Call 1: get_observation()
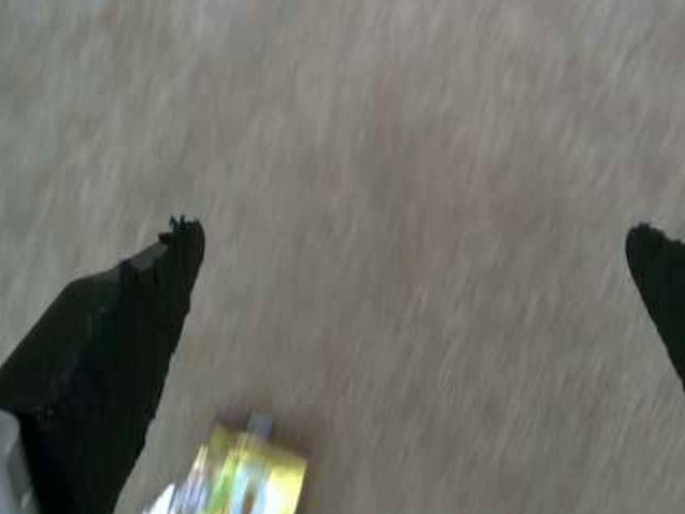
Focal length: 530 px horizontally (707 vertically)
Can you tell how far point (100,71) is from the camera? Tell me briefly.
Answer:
11.7 inches from the camera.
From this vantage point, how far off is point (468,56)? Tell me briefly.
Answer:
About 11.2 inches from the camera.
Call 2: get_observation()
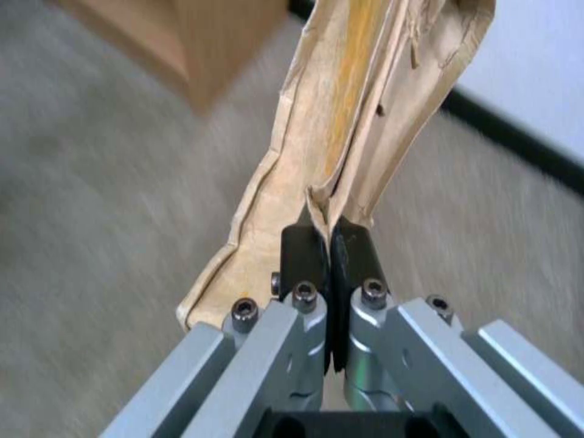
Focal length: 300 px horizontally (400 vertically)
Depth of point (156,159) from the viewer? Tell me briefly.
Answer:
Estimated at 17.5 inches.
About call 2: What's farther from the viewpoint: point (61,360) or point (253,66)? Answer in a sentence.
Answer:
Point (253,66), it's more distant.
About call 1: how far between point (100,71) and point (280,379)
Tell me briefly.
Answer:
Close to 6.4 inches.
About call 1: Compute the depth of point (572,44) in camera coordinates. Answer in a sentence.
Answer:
I'd say 11.1 inches.
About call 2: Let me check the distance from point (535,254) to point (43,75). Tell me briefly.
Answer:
32.7 inches
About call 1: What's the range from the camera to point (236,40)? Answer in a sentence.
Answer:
The camera is 11.6 inches from point (236,40).
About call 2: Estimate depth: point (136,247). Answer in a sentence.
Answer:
That's 15.1 inches.
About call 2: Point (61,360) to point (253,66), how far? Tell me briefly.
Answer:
About 17.8 inches.
